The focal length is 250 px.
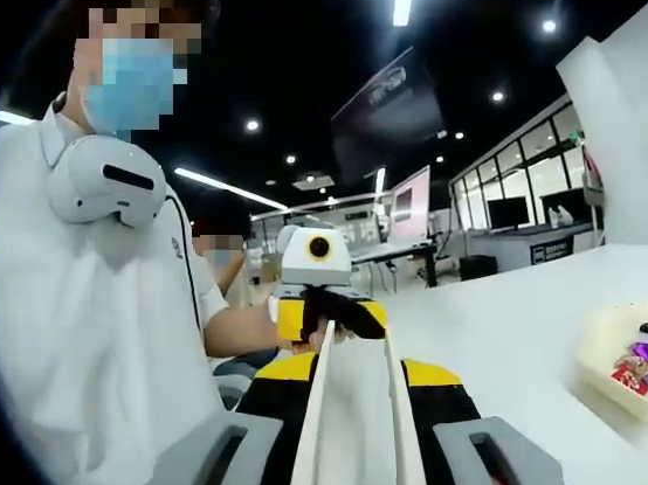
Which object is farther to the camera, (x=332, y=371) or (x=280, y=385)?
(x=332, y=371)

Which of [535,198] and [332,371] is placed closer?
[332,371]

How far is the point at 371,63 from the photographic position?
2204 millimetres

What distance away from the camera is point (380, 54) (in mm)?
2046

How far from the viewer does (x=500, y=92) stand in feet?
8.277

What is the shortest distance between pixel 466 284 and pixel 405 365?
62.6cm

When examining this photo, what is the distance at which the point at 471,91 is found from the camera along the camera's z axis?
2.643 m

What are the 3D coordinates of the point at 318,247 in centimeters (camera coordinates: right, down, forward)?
(-0.6, 0.5, 26.7)

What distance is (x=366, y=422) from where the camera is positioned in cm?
18.5

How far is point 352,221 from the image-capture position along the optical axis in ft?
17.509

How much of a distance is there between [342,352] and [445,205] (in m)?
2.554

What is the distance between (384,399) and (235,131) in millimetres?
3744

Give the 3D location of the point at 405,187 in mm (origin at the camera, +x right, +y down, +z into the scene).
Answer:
(316, -218, 920)

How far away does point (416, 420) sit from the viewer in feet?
0.193

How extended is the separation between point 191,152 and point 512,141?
5857mm

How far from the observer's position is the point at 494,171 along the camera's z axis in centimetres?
438.4

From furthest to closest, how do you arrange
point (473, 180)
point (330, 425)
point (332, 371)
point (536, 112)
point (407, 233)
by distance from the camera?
point (473, 180), point (536, 112), point (407, 233), point (332, 371), point (330, 425)

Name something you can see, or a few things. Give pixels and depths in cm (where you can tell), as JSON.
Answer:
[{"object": "white table", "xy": [516, 340], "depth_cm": 24.3}, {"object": "pale yellow tray", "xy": [604, 376]}, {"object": "white shirt", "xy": [71, 328]}]
